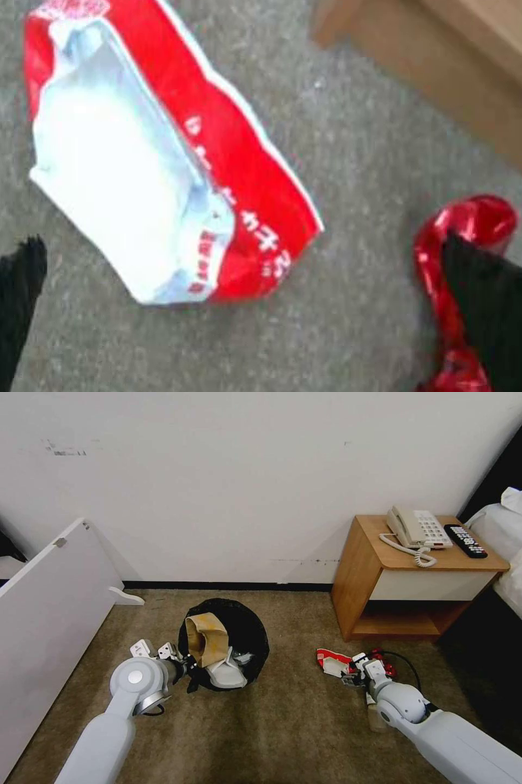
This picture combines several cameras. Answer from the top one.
Does the camera see the spot at pixel (451, 37) at a greater distance than the red-white packet located at (176, 196)?
yep
Estimate the true distance between the spot at pixel (417, 92) and the red-white packet located at (176, 196). A rough figure will do.
Straight line: 21 centimetres.
What's the distance from my viewpoint to the crushed red can located at (461, 377)? A rough figure will do.
Close to 27 centimetres.
Camera-wise, the spot at pixel (417, 92) or the spot at pixel (303, 259), which is closer?
The spot at pixel (303, 259), I think.
